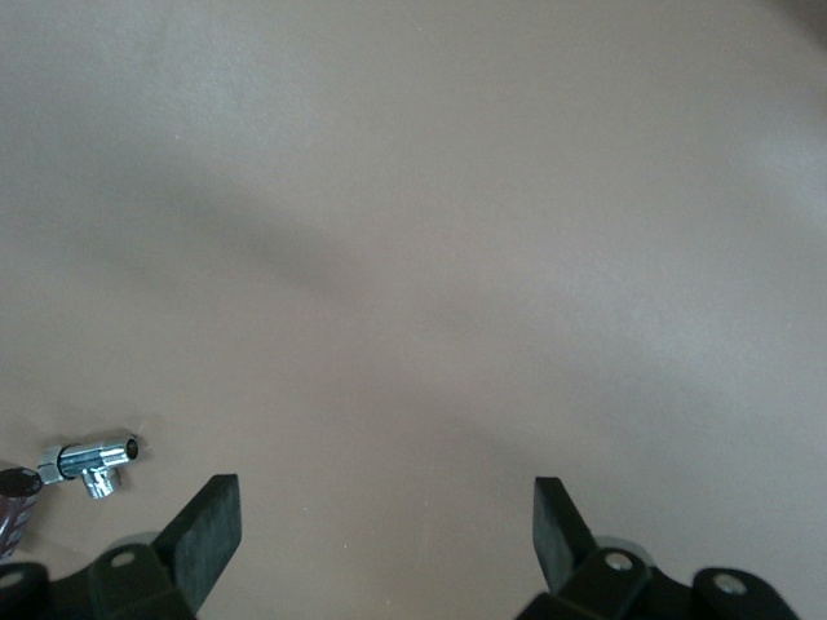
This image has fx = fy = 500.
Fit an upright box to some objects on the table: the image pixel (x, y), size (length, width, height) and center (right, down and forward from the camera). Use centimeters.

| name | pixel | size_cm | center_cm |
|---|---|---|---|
| chrome metal valve fitting | [97, 464] | [6.2, 3.9, 2.0] | [-21.9, 10.7, 34.3] |

